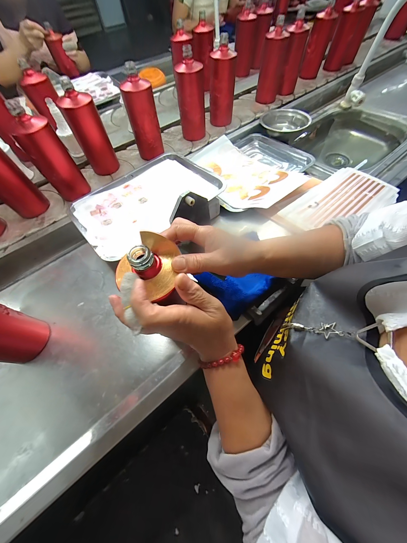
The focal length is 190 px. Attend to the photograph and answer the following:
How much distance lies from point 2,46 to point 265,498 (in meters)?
1.776

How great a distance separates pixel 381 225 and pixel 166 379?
38.1 cm

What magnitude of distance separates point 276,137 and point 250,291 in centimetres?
59.4

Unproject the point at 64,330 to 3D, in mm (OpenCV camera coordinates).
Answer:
(-284, 121, 395)

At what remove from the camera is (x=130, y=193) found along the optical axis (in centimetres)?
51.9

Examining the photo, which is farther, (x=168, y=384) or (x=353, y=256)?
(x=168, y=384)

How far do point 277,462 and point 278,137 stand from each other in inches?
31.74

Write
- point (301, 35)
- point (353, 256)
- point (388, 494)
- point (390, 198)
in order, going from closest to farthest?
point (388, 494) → point (353, 256) → point (390, 198) → point (301, 35)

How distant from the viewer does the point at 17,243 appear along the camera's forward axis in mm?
469

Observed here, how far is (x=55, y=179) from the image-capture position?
0.502m

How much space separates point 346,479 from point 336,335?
0.365 ft

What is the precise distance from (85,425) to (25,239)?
0.445 m

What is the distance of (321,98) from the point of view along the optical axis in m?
0.803

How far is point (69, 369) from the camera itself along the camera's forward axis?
13.88 inches

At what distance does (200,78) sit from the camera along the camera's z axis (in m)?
0.564

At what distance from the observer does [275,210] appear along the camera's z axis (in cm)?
51.3

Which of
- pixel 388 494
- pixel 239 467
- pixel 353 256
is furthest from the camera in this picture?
pixel 353 256

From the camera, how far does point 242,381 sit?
0.228m

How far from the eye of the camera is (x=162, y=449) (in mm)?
548

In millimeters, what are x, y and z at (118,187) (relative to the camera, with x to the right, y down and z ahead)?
(-234, -229, 530)

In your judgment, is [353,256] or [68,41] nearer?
[353,256]

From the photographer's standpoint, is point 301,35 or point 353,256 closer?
point 353,256

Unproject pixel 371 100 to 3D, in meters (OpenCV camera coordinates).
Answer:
(0.780, -0.796, 0.898)
